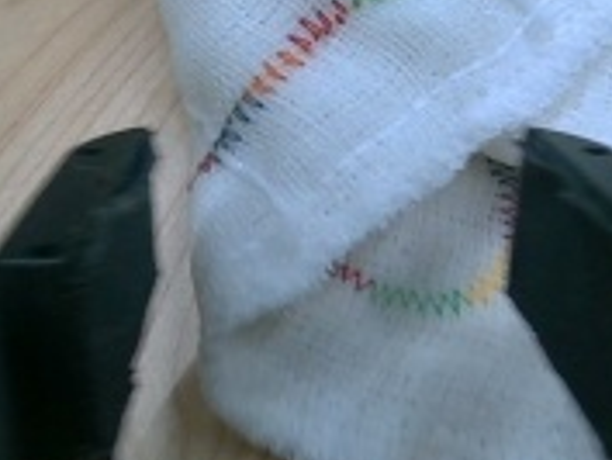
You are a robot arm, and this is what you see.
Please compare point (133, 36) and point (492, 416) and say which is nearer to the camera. Point (492, 416).
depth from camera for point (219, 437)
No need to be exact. About 0.11 metres.
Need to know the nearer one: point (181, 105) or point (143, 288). Point (143, 288).
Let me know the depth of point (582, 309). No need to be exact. About 0.08 metres.
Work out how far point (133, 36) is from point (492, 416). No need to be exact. About 0.10 metres.
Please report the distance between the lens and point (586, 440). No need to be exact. About 0.11 metres.
